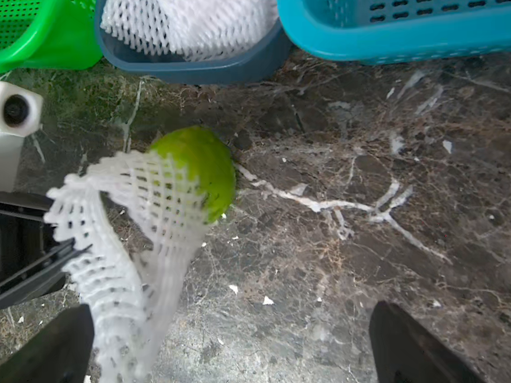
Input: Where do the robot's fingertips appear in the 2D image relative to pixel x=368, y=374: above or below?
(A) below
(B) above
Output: B
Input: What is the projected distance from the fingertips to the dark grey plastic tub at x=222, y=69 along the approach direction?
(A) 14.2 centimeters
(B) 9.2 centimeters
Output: A
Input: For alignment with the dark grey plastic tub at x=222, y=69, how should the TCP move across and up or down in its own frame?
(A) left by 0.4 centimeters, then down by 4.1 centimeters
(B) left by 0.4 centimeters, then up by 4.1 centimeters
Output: B
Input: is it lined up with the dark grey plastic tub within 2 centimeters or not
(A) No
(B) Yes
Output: A
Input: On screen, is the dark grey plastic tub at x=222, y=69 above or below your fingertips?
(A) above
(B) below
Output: A
